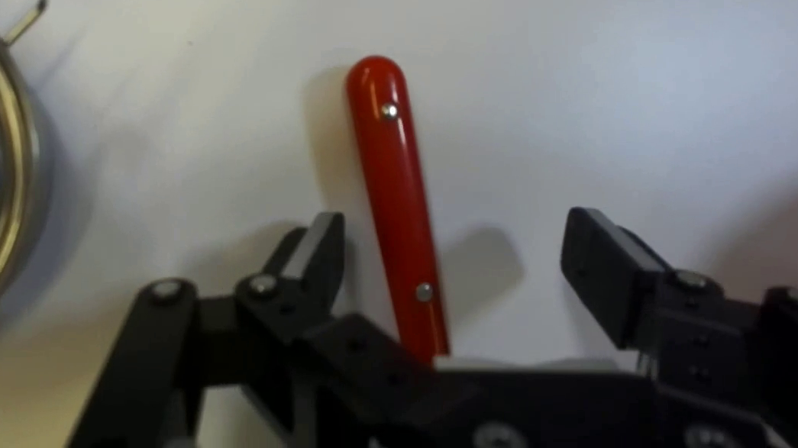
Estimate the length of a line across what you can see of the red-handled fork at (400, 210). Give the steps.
Physical span ≈ 1.7 cm
Endpoints: (372, 216), (427, 205)
Span in pixels = √((427 - 372)² + (216 - 205)²) = 56 px
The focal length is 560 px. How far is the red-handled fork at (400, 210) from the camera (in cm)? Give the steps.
Depth = focal length × physical span / span in pixels = 560 × 1.7 / 56 = 17.0 cm
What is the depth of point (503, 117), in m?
0.18
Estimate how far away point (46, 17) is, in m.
0.16
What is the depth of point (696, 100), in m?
0.20
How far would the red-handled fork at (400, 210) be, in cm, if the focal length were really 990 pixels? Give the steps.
Depth = focal length × physical span / span in pixels = 990 × 1.7 / 56 = 30.1 cm
